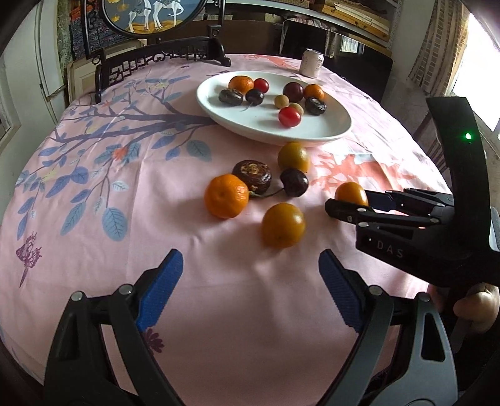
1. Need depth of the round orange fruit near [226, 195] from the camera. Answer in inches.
Roughly 6.1 in from the viewpoint.
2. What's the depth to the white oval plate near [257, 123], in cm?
The white oval plate near [257, 123] sits about 26.3 cm away.
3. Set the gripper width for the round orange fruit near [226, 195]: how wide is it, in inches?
Best guess: 1.4 in.
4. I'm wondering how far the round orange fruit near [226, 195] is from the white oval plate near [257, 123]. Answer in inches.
Roughly 6.0 in.
